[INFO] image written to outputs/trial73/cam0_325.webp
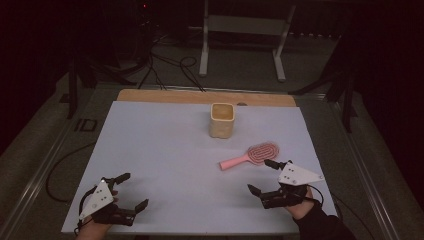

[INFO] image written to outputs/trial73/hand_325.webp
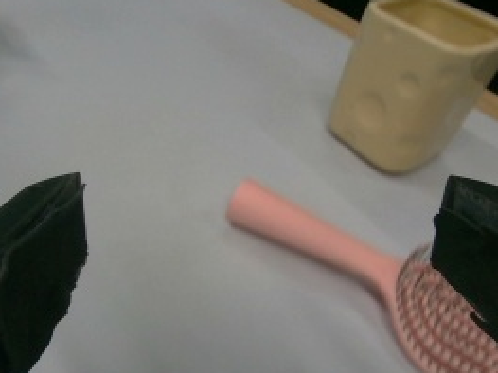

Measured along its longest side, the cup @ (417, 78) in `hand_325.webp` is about 14 cm.
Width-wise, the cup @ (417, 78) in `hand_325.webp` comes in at 10 cm.
